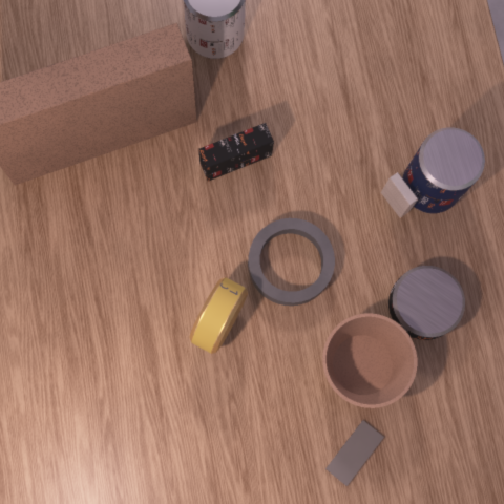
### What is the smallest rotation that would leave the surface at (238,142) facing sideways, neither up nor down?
90°

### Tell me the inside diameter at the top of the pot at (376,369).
9.9 centimeters

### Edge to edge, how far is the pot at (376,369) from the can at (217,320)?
10.4 centimeters

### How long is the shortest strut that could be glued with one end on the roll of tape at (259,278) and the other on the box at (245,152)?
8.3 centimeters

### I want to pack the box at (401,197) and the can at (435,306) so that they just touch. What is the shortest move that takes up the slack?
6.8 centimeters

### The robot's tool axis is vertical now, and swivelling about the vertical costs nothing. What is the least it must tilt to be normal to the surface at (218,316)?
9°

